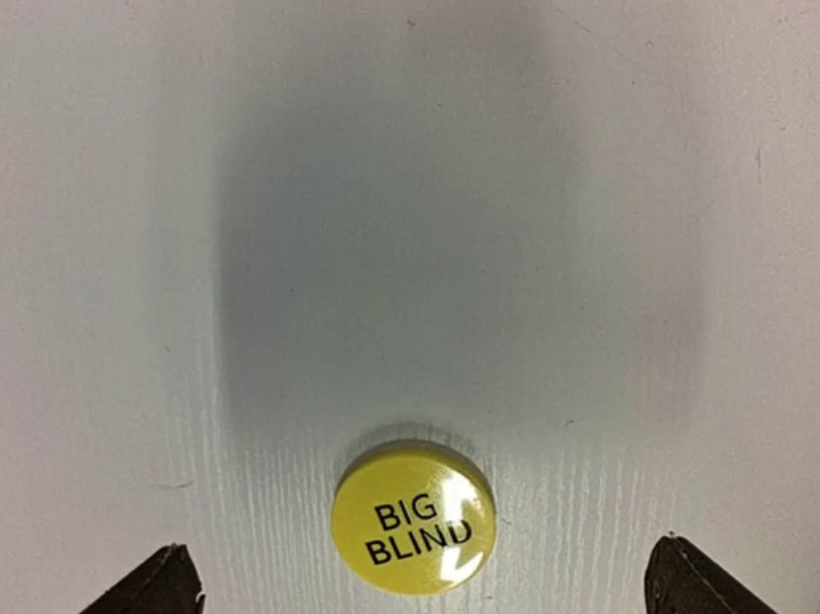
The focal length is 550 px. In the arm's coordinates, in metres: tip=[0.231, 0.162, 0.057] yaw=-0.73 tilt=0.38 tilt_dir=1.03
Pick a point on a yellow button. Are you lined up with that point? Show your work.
Yellow button: pixel (414, 509)
Spot straight below the gripper: (434, 469)
Offset right in the picture ~ -0.006 m
Offset up in the picture ~ -0.013 m
Picture right, in the arm's axes = (cos(yaw), sin(yaw)) = (cos(-0.73), sin(-0.73)) = (0.745, -0.667)
Picture up, in the arm's axes = (-sin(yaw), cos(yaw)) = (0.667, 0.745)
Move = offset right * picture right + offset up * picture up = -0.006 * (0.745, -0.667) + (-0.013) * (0.667, 0.745) = (-0.013, -0.006) m
Goal = tip + move = (0.231, 0.162) + (-0.013, -0.006) = (0.218, 0.156) m
Distance to move = sqrt((-0.013)**2 + (-0.006)**2) = 0.014 m
Lined up (within 0.02 m)? 0.014 < 0.02, so yes
